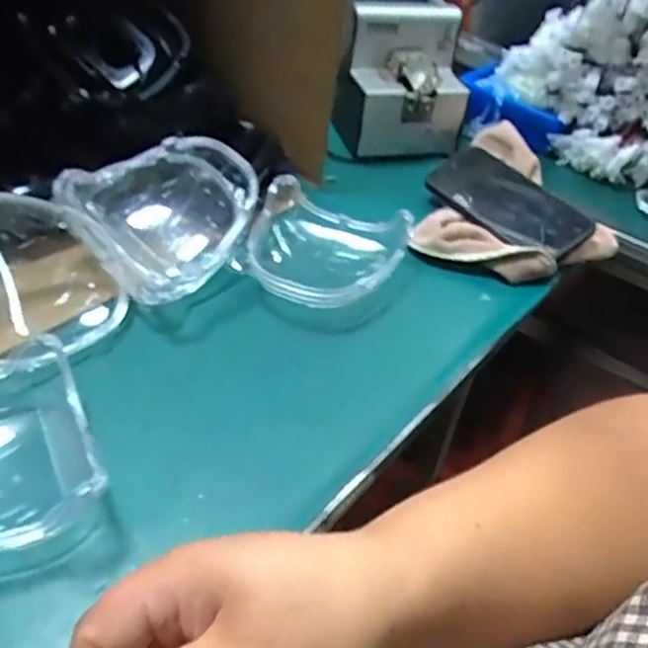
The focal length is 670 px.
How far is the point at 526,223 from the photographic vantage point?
0.642 m

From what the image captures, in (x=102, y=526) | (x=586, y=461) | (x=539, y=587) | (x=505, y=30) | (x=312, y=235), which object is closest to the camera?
(x=539, y=587)

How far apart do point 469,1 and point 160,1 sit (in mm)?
487

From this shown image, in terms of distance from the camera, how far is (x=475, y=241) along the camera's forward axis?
617 millimetres

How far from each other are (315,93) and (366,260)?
179 millimetres

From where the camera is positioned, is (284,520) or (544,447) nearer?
(544,447)

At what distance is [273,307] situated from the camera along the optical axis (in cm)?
55.2

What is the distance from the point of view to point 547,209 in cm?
64.5

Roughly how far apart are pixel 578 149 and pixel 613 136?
4.0 cm

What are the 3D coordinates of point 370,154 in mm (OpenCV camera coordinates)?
(52, -187, 738)

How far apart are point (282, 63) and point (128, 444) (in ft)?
1.270

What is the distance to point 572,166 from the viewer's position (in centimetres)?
77.6

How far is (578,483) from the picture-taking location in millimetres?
321

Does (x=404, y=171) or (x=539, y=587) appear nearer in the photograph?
(x=539, y=587)

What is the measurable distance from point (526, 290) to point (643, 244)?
0.168m

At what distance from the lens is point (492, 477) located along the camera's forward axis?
315 mm

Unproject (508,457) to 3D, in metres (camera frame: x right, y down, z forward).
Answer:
(0.092, 0.067, 0.332)

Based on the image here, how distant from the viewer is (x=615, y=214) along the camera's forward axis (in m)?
0.704

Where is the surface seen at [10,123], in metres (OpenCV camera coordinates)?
(-0.273, -0.174, 0.581)

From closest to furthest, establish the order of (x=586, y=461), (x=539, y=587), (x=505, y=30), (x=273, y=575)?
1. (x=273, y=575)
2. (x=539, y=587)
3. (x=586, y=461)
4. (x=505, y=30)

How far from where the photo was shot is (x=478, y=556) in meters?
0.268

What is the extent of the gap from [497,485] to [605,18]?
0.580m

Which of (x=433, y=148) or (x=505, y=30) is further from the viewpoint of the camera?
(x=505, y=30)
